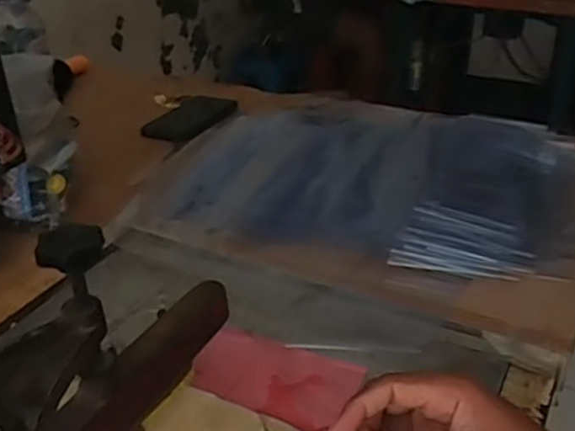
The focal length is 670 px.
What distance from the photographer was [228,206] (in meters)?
0.767

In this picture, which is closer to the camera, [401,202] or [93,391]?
[93,391]

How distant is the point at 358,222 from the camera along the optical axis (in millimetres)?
695

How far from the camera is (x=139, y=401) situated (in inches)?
16.62

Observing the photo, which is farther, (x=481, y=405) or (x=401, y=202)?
(x=401, y=202)

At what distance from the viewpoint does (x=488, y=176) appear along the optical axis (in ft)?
2.585

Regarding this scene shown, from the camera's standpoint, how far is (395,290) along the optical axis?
62.0 cm

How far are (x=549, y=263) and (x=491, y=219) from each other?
0.076 m

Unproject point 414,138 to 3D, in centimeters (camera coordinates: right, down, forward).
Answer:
(16.7, -10.1, 88.8)

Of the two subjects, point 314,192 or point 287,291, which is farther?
point 314,192

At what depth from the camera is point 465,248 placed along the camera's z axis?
25.65 inches

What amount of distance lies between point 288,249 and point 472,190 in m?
0.227

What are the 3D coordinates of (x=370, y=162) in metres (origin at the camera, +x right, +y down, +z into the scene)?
(0.103, -0.065, 0.832)

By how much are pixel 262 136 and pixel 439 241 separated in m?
0.321

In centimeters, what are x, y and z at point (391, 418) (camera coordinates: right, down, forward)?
(6.7, 13.1, 43.4)

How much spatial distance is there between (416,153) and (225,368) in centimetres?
41.7

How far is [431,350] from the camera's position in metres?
0.556

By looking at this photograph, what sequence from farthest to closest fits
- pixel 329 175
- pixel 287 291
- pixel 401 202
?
pixel 329 175, pixel 401 202, pixel 287 291

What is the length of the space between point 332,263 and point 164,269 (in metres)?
0.169

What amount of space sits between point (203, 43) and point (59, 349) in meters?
2.557

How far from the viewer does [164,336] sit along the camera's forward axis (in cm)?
46.1

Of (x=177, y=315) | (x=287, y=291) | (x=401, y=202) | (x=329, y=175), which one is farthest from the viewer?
(x=329, y=175)

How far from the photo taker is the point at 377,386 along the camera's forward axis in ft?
1.348
